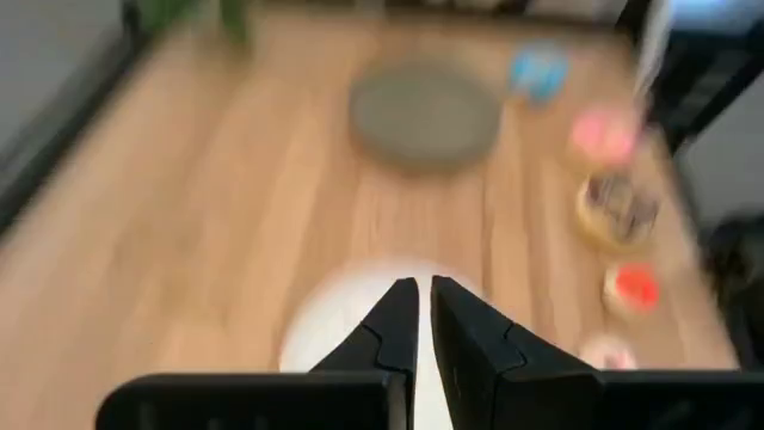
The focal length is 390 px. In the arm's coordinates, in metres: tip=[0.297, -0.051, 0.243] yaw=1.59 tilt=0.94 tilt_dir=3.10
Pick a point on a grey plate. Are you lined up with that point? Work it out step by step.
Grey plate: pixel (424, 114)
Spot straight below the gripper: (374, 410)
Error right in the picture ~ 0.058 m
Error up in the picture ~ 0.342 m
Picture right, in the arm's axes = (cos(yaw), sin(yaw)) = (cos(1.59), sin(1.59)) = (-0.019, 1.000)
Picture up, in the arm's axes = (-sin(yaw), cos(yaw)) = (-1.000, -0.019)
Move = error right * picture right + error up * picture up = 0.058 * (-0.019, 1.000) + 0.342 * (-1.000, -0.019) = (-0.343, 0.052) m
Target = tip + move = (0.297, -0.051) + (-0.343, 0.052) = (-0.046, 0.001) m
Distance to move = sqrt((-0.343)**2 + 0.052**2) = 0.347 m
Lined up (within 0.02 m)? 0.347 >= 0.02, so no
